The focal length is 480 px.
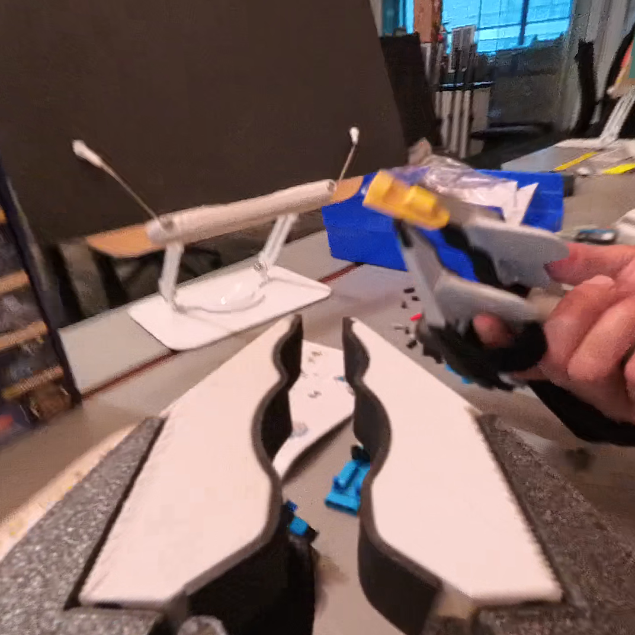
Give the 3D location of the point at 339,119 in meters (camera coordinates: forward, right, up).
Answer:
(0.580, 0.026, 0.223)

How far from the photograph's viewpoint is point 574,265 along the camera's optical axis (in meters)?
0.25

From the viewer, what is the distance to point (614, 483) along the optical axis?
297 mm

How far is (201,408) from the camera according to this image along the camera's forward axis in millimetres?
96

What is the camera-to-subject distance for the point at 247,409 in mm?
95

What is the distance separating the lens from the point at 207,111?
49.3 cm

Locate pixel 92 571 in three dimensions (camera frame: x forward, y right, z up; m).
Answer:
(0.063, -0.031, -0.036)

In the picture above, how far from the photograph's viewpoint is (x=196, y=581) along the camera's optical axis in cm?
6.1

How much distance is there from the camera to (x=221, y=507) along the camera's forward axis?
73 mm

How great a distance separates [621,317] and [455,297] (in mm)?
75

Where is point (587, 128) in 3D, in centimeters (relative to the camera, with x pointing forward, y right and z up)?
(294.5, 161.1, 109.4)

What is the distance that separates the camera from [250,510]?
0.237 feet

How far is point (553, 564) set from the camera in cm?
6.3
